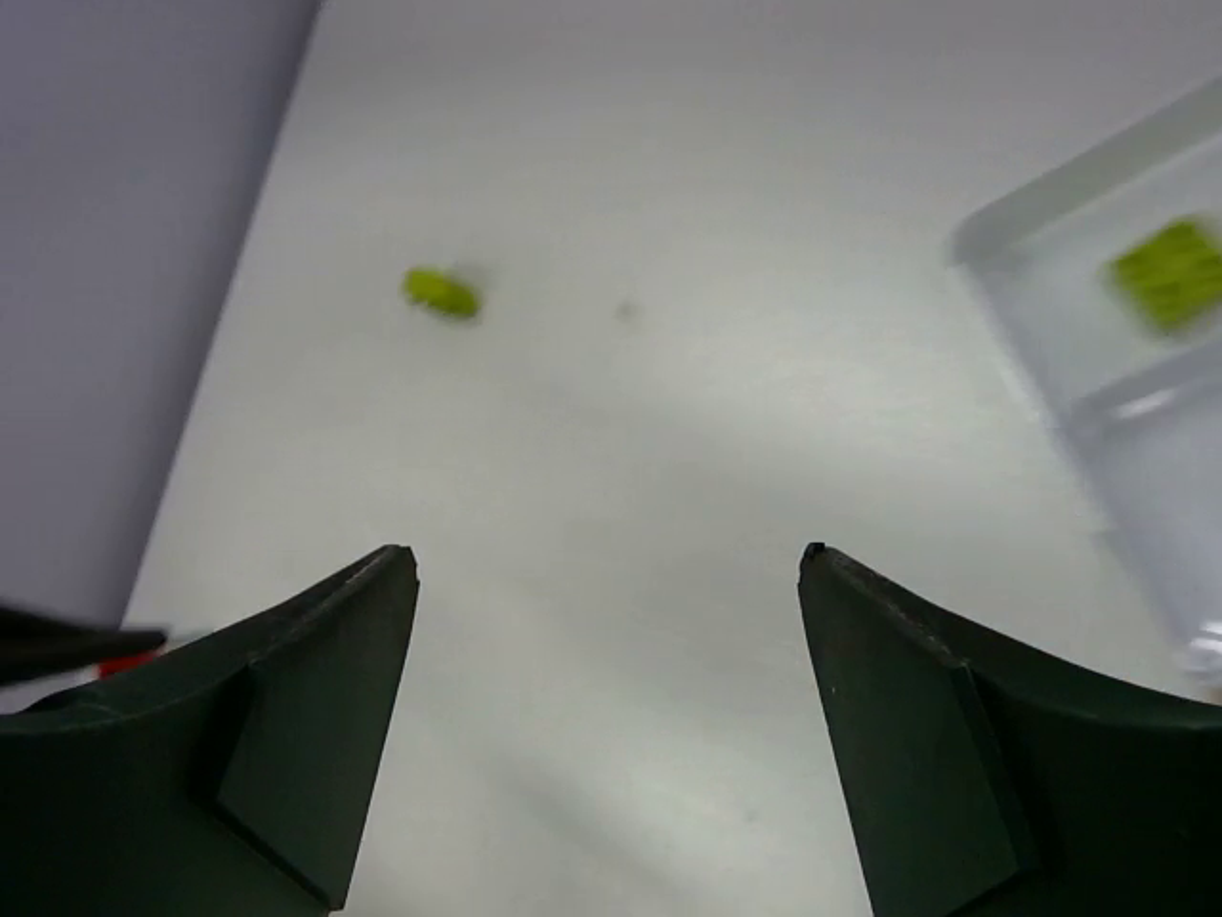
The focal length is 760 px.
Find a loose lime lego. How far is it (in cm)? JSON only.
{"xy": [443, 291], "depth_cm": 50.4}
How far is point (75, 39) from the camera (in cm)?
62.9
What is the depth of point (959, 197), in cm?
34.7
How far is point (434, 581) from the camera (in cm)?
49.4
